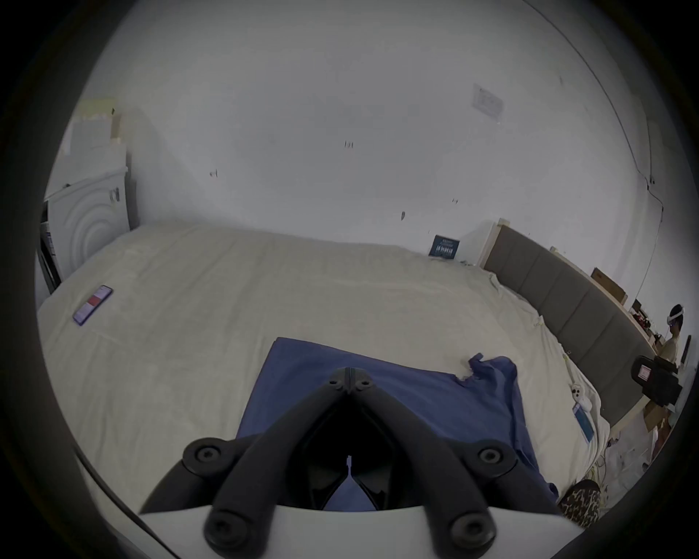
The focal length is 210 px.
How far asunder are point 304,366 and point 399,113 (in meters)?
1.05

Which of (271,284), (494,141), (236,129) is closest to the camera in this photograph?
(271,284)

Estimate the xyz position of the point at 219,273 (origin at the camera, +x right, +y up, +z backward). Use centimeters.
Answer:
(-39.3, 2.1, -54.4)

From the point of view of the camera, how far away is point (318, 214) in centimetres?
96.4

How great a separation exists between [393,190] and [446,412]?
0.93 meters

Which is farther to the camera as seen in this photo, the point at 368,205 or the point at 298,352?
the point at 368,205

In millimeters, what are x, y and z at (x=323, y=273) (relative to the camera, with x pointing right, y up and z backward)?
(-89, 23, -673)

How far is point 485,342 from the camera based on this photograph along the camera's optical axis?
50.8cm

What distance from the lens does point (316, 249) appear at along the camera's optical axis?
0.83 meters

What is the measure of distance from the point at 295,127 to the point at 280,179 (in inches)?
10.15

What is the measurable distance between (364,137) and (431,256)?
0.73 meters

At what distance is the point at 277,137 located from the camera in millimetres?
751

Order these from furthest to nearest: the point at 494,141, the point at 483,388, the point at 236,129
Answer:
the point at 494,141
the point at 236,129
the point at 483,388

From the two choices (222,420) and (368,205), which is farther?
(368,205)

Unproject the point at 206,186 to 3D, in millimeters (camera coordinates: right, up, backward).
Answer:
(-728, 475, -813)

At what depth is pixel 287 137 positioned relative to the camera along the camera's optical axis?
75.7cm

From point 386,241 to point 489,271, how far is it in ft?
2.08

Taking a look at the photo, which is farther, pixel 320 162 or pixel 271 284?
pixel 320 162

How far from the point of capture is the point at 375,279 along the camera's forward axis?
70.5 cm

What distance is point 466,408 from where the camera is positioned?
1.063 feet

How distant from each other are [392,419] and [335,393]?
0.096ft

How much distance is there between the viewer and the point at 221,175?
0.80 meters

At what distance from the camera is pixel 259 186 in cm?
86.0
